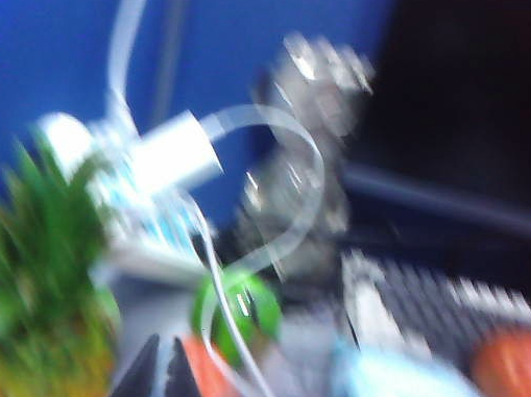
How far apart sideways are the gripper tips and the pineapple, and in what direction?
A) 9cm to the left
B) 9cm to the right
A)
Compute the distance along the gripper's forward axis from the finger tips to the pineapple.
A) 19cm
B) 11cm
B)
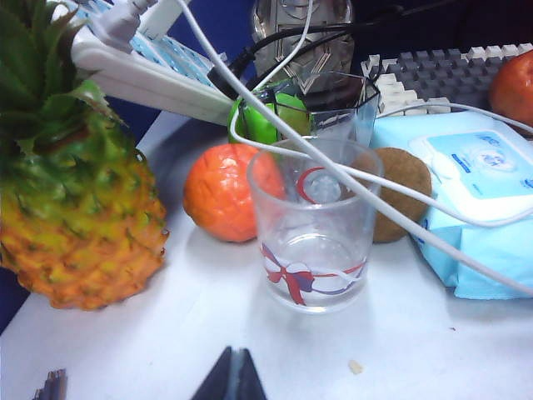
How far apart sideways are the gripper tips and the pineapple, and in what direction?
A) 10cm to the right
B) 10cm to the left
B)
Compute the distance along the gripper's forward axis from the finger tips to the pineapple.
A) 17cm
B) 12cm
B)
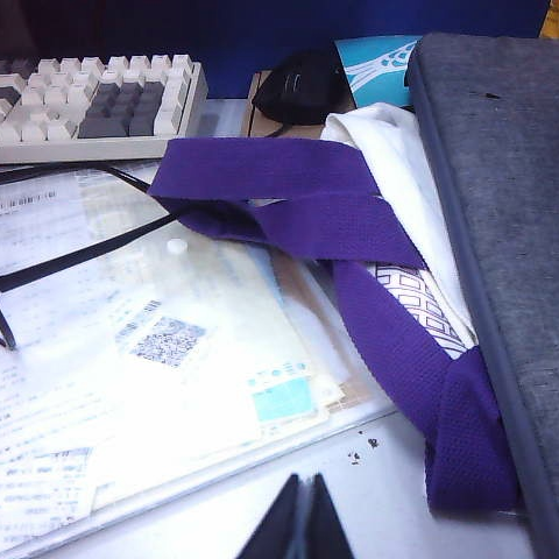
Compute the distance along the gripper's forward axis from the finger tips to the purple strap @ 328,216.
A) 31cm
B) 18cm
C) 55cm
B)
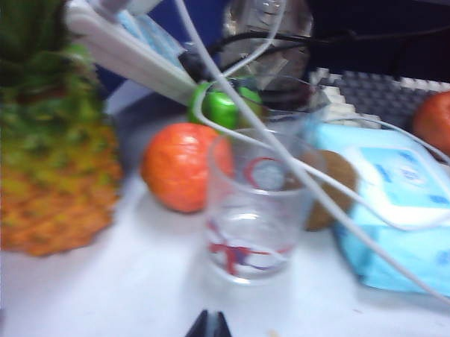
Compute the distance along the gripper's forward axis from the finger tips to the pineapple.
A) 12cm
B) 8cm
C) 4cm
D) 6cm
A)
